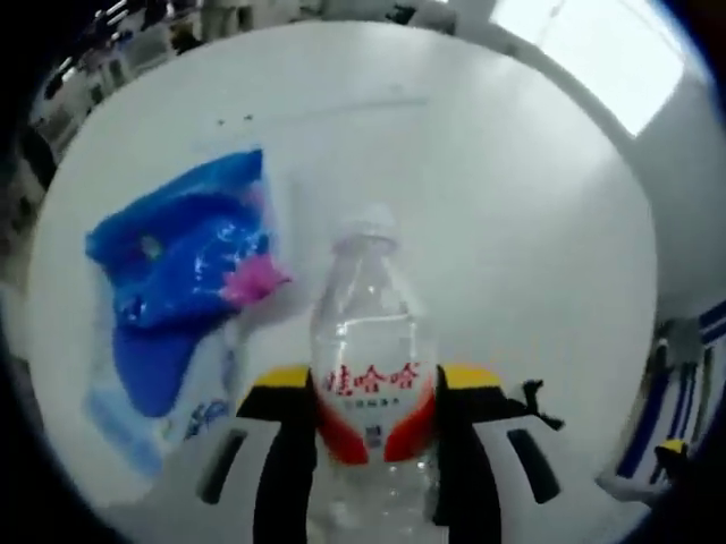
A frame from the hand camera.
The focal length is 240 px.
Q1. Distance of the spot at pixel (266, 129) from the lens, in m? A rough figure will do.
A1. 0.20 meters

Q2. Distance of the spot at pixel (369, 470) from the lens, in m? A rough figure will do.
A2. 0.07 meters

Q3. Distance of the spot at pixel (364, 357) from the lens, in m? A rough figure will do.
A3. 0.08 meters

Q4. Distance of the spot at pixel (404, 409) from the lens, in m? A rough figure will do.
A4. 0.07 meters

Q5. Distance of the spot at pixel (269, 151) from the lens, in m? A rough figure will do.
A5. 0.19 meters

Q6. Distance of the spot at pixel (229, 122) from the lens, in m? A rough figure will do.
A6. 0.20 meters

